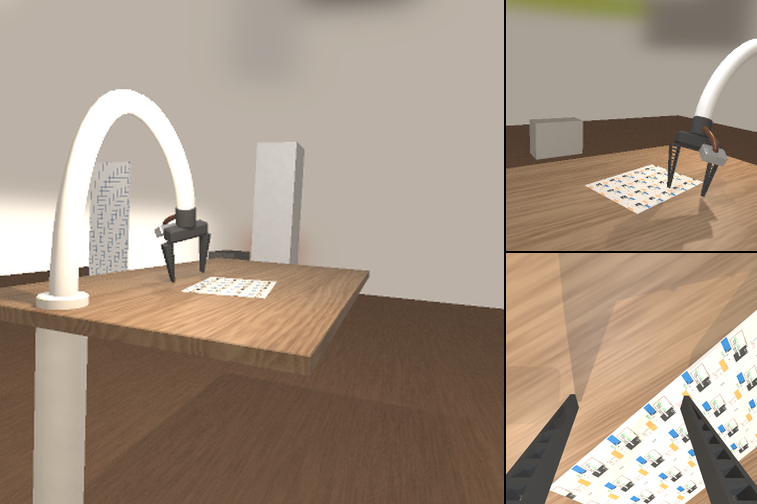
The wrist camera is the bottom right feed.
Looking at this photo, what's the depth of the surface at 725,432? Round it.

21 cm.

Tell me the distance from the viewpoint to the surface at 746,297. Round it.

15 cm.

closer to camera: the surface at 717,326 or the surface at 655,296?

The surface at 655,296.

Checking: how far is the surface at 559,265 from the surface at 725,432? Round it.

26 cm.

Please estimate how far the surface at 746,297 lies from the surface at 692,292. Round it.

6 cm.

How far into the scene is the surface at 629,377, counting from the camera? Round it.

15 cm.

